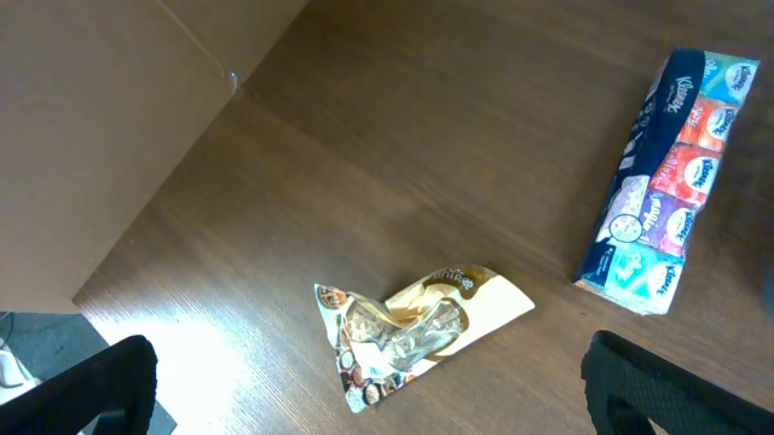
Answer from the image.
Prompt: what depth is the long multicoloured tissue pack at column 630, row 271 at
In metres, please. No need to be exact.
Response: ~0.35 metres

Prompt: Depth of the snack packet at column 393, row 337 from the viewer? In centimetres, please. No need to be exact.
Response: ~39 centimetres

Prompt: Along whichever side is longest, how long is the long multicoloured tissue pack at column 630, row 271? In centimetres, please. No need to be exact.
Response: ~27 centimetres

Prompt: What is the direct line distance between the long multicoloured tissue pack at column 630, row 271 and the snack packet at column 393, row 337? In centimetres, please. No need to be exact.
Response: ~23 centimetres

